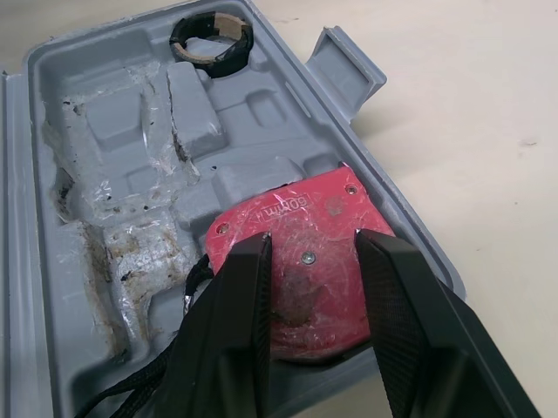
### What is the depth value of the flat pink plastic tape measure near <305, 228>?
Maybe 4.4 inches.

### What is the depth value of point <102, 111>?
Maybe 6.6 inches.

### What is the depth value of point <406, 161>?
Maybe 5.8 inches.

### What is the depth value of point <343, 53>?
Maybe 5.3 inches.

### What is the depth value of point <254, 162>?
Maybe 5.5 inches.

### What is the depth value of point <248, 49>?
Maybe 6.8 inches.

